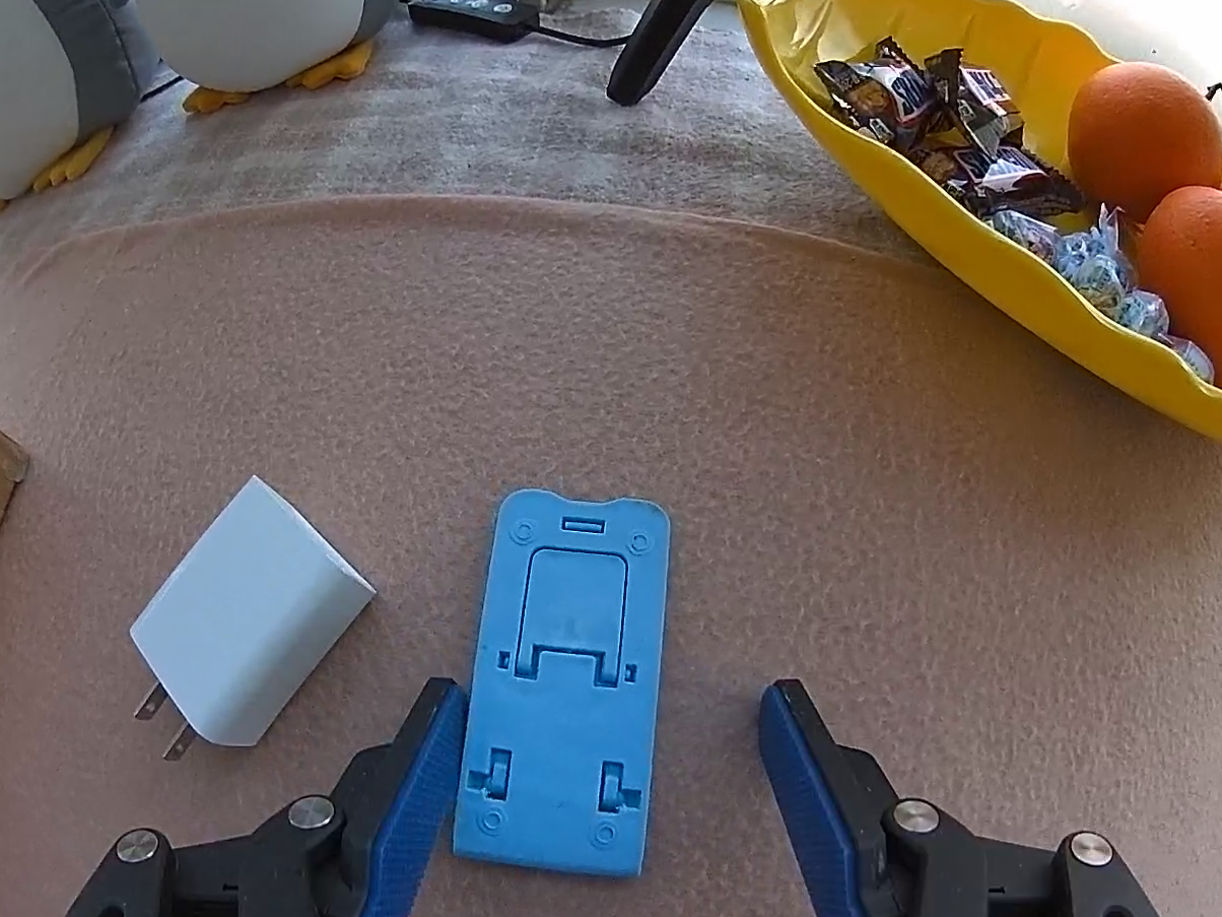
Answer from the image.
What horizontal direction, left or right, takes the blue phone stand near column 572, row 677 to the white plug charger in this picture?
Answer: Left
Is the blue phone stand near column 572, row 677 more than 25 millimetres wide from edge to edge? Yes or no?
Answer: Yes
